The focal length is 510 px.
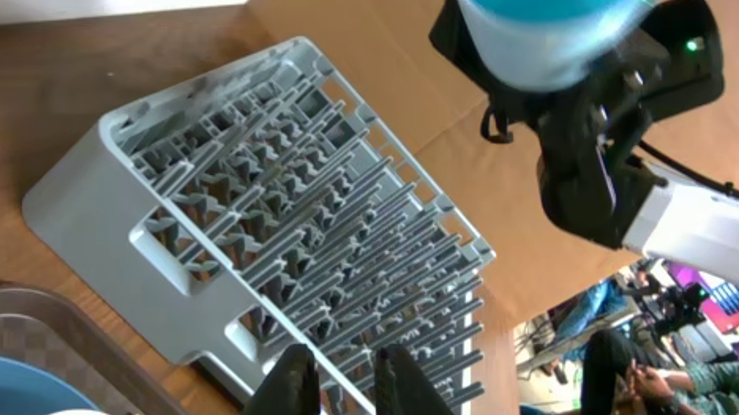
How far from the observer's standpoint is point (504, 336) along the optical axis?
0.964 m

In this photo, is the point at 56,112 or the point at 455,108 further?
the point at 455,108

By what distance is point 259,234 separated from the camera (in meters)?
0.537

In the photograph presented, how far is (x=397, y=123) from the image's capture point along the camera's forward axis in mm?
938

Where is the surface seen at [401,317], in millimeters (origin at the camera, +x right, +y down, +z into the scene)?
(38, 131, 621)

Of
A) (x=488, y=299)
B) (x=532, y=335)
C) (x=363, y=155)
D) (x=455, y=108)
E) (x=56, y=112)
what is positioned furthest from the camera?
(x=532, y=335)

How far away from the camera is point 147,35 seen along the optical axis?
24.45 inches

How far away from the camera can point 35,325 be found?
0.322m

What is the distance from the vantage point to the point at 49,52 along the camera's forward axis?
18.70 inches

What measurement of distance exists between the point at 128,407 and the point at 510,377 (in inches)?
27.08

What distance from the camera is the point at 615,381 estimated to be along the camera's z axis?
2.056 metres

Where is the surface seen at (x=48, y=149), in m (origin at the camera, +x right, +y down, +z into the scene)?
(-0.269, -0.049, 0.414)

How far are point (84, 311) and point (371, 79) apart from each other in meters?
0.665

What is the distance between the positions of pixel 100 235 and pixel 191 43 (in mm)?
422

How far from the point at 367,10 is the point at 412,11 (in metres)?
0.079

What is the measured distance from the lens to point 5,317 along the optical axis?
30.8cm

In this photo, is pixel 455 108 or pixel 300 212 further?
pixel 455 108

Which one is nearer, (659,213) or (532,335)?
(659,213)

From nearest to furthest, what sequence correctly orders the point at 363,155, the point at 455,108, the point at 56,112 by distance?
the point at 56,112, the point at 363,155, the point at 455,108

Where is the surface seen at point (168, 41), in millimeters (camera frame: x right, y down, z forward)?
(-263, -216, 649)

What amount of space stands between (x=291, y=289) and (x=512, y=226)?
56.8cm

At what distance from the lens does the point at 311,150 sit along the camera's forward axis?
0.728 meters

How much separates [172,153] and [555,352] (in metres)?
2.883
